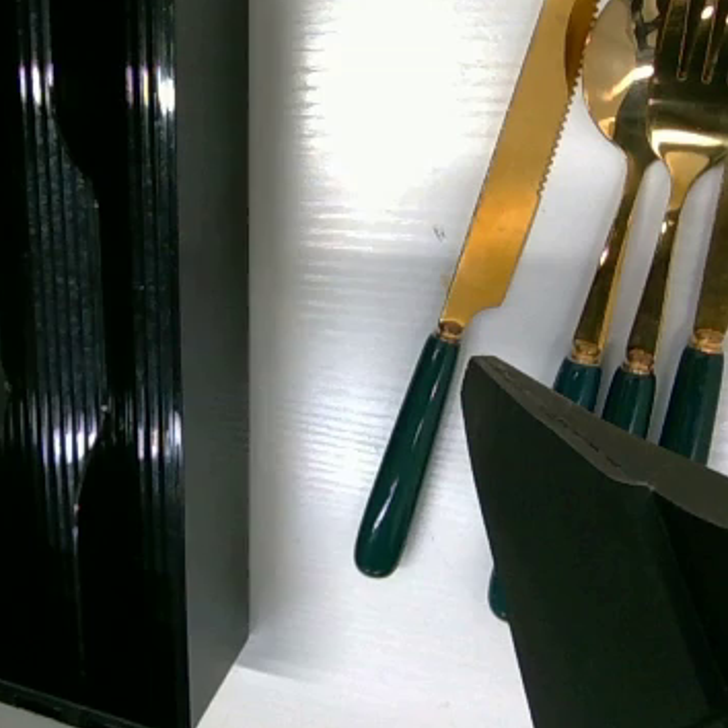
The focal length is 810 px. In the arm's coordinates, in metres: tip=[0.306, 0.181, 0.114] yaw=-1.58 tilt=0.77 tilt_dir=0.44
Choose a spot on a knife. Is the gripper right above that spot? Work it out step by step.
Knife: at (537, 110)
Going straight down, the gripper lands at: (374, 271)
Error right in the picture: about 0.044 m
Error up in the picture: about 0.046 m
Picture right, in the arm's axes = (cos(yaw), sin(yaw)) = (cos(-1.58), sin(-1.58)) = (-0.009, -1.000)
Picture up, in the arm's axes = (-sin(yaw), cos(yaw)) = (1.000, -0.009)
Move = error right * picture right + error up * picture up = 0.044 * (-0.009, -1.000) + 0.046 * (1.000, -0.009) = (0.046, -0.044) m
Target = tip + move = (0.306, 0.181) + (0.046, -0.044) = (0.352, 0.137) m
Length of the move = sqrt(0.046^2 + (-0.044)^2) = 0.064 m
Lined up (within 0.02 m)? 0.064 >= 0.02, so no
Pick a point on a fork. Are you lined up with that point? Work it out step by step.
Fork: at (706, 79)
Going straight down, the gripper lands at: (374, 271)
Error right in the picture: about 0.082 m
Error up in the picture: about 0.055 m
Picture right, in the arm's axes = (cos(yaw), sin(yaw)) = (cos(-1.58), sin(-1.58)) = (-0.009, -1.000)
Picture up, in the arm's axes = (-sin(yaw), cos(yaw)) = (1.000, -0.009)
Move = error right * picture right + error up * picture up = 0.082 * (-0.009, -1.000) + 0.055 * (1.000, -0.009) = (0.054, -0.082) m
Target = tip + move = (0.306, 0.181) + (0.054, -0.082) = (0.360, 0.099) m
Length of the move = sqrt(0.054^2 + (-0.082)^2) = 0.098 m
Lined up (within 0.02 m)? 0.098 >= 0.02, so no
